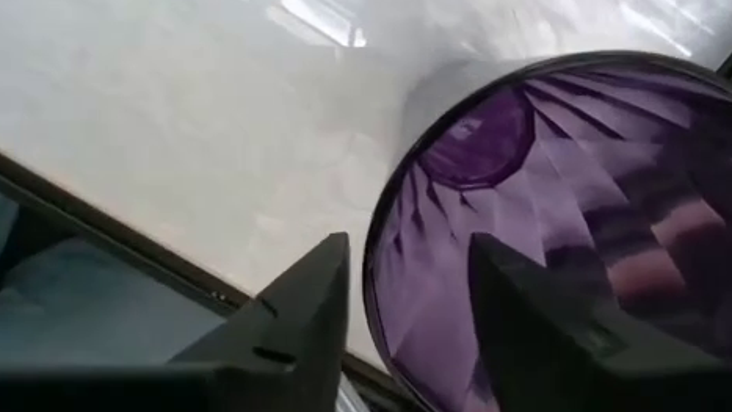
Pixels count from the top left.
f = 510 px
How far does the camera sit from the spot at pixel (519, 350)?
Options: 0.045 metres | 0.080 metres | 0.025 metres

0.080 metres

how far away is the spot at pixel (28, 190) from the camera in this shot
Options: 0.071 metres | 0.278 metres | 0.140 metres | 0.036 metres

0.278 metres

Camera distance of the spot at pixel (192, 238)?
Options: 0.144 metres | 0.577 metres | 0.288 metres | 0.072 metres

0.288 metres

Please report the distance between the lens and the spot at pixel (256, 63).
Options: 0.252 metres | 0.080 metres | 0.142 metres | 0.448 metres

0.252 metres

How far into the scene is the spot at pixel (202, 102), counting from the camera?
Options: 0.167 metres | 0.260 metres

0.260 metres

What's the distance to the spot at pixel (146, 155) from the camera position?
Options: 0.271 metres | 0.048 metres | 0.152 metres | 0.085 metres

0.271 metres

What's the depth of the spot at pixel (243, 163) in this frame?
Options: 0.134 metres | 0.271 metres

0.271 metres

